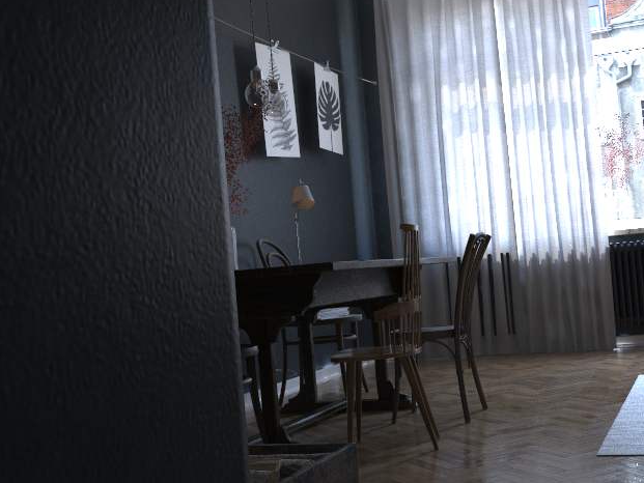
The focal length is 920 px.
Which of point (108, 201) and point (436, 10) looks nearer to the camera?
point (108, 201)

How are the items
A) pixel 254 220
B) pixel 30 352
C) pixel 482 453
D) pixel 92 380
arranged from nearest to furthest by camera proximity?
pixel 30 352 < pixel 92 380 < pixel 482 453 < pixel 254 220

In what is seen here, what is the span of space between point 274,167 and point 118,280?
458 centimetres

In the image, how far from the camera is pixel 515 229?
6551 mm

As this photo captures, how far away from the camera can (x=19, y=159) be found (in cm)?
96

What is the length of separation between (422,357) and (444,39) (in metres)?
2.38

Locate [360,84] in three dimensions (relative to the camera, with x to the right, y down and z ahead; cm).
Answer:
(30, -123, 719)

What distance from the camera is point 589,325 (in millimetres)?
6341

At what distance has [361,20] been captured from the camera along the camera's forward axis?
723 centimetres

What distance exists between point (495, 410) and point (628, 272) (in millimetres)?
2577

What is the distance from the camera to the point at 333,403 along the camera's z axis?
175 inches

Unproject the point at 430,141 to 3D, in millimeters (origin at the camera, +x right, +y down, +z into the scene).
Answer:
(812, -746, 6821)

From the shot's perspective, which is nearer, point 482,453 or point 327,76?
point 482,453

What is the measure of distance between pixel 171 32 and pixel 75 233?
0.36 m

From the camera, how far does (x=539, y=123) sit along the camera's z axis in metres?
6.45

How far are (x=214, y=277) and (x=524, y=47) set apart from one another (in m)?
5.64

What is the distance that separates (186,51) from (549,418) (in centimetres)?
296

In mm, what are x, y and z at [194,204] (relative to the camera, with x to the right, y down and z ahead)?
(-172, -50, 1265)

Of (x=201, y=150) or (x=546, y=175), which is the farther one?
(x=546, y=175)

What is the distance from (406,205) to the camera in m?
6.93

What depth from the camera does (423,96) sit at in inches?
269

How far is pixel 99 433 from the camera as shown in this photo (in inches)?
40.8

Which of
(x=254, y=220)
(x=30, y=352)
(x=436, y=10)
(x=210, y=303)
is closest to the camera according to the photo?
(x=30, y=352)
